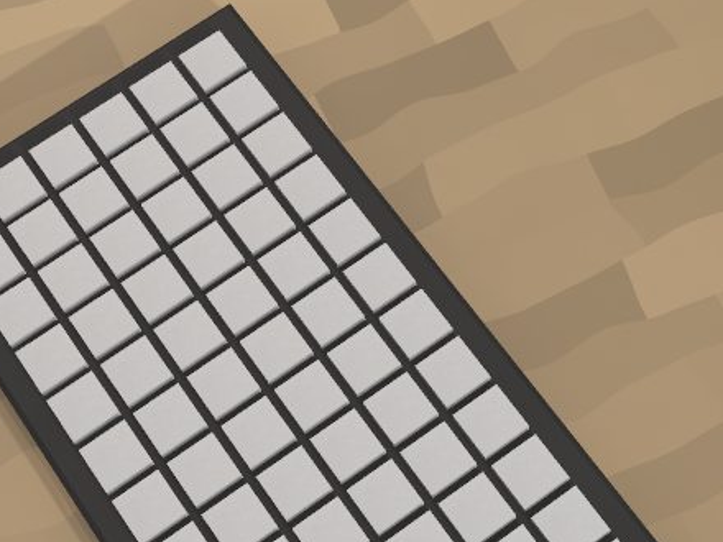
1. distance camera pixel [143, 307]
51.6 centimetres.
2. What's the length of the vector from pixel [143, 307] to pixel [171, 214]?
3.2 centimetres.
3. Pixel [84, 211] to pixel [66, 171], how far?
1.6 centimetres.
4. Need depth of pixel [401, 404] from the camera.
49.7 centimetres.
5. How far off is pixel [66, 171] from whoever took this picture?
53.6 centimetres.
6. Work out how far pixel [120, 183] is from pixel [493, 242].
12.0 centimetres.
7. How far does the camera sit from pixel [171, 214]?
52.7 centimetres.
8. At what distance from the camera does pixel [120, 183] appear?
53.6 centimetres.
